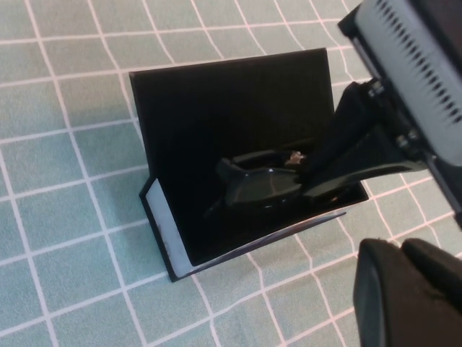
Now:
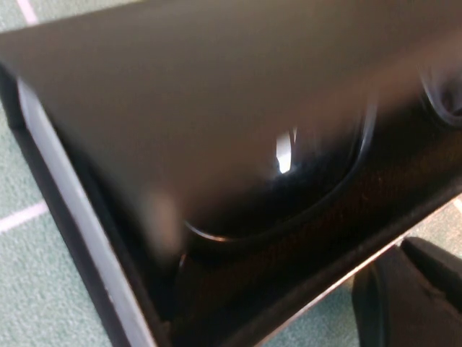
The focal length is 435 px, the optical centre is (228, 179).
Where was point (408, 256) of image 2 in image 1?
on the gripper
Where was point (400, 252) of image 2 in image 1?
on the gripper
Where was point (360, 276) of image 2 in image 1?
on the gripper
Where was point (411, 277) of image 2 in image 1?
on the gripper
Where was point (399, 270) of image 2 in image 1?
on the gripper
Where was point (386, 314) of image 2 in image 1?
on the gripper
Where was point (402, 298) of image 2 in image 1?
on the gripper
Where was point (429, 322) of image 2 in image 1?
on the gripper
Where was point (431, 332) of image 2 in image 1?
on the gripper
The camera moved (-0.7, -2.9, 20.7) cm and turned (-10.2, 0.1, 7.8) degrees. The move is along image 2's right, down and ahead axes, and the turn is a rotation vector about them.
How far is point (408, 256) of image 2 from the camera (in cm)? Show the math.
In image 1: it moves with the camera, so can't triangulate
Depth by eye ≈ 10.1 cm
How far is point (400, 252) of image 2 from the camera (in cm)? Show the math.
In image 1: it moves with the camera, so can't triangulate
Depth by eye ≈ 10.2 cm
